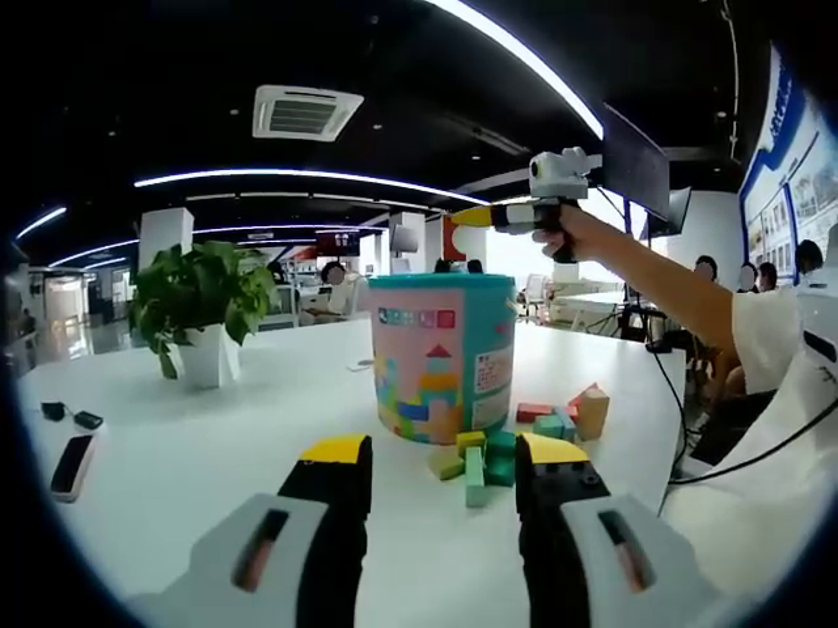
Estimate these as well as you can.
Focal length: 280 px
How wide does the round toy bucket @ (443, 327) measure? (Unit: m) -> 0.170 metres
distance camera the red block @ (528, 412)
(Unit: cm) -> 36.3 centimetres
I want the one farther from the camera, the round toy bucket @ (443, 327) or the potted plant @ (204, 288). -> the potted plant
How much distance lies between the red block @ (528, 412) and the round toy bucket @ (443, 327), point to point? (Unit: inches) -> 7.5 inches
